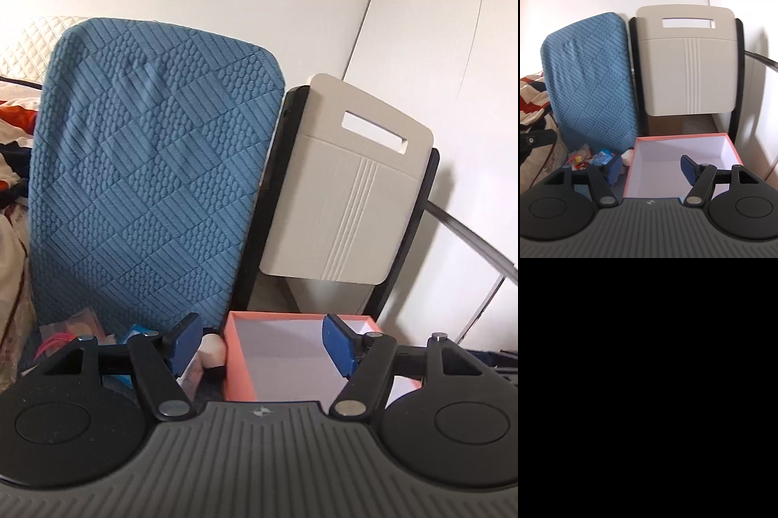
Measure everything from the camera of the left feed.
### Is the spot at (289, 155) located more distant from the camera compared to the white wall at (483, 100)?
no

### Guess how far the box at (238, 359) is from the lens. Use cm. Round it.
approximately 42 cm

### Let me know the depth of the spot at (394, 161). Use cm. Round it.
approximately 48 cm

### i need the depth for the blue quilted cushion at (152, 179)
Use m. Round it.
approximately 0.39 m

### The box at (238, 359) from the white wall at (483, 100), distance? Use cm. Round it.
approximately 78 cm

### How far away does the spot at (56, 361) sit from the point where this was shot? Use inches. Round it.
approximately 3 in

